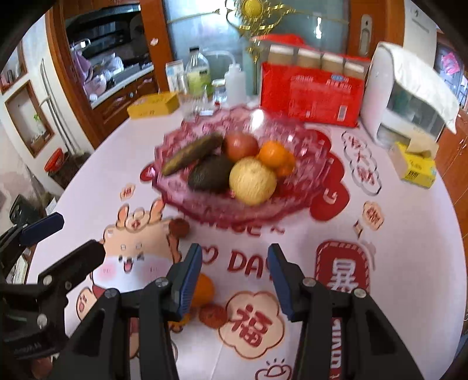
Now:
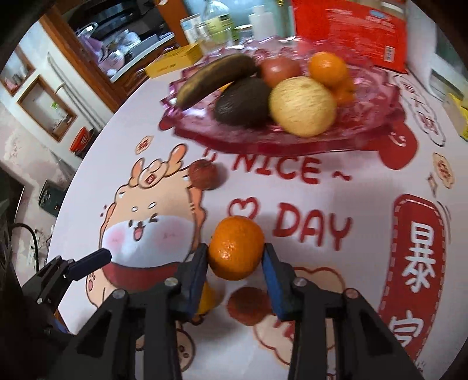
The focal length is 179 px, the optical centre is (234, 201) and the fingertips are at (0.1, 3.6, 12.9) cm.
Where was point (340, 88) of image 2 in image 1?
[283, 165]
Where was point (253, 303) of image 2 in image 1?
[215, 313]
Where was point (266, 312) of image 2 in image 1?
[225, 320]
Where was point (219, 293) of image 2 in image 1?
[193, 308]
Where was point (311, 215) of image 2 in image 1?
[253, 258]
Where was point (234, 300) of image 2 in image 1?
[203, 312]
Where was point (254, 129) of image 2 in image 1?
[217, 193]
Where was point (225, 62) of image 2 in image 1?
[199, 146]
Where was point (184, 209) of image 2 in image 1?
[165, 251]
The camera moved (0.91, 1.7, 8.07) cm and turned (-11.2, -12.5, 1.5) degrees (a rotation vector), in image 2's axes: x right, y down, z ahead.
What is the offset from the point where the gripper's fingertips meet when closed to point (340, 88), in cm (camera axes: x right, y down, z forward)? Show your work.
Same point in image 1: (283, 165)
Lens distortion: too large to triangulate
Depth ≈ 13.6 cm
Right of the camera ≈ 11.2 cm
Down from the camera ≈ -11.9 cm
From the fingertips = (right, down, depth) − fingertips = (11.2, -11.9, 13.6) − (0.1, 3.6, 12.9) = (11.1, -15.5, 0.7) cm
Between the fingers? no
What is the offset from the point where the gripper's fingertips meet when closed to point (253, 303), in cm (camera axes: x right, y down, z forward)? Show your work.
Same point in image 1: (215, 313)
Lens distortion: too large to triangulate
Depth ≈ 11.0 cm
Right of the camera ≈ 1.3 cm
Down from the camera ≈ 7.2 cm
From the fingertips = (right, down, depth) − fingertips = (1.3, 7.2, 11.0) − (0.1, 3.6, 12.9) = (1.2, 3.6, -1.9) cm
Between the fingers? no
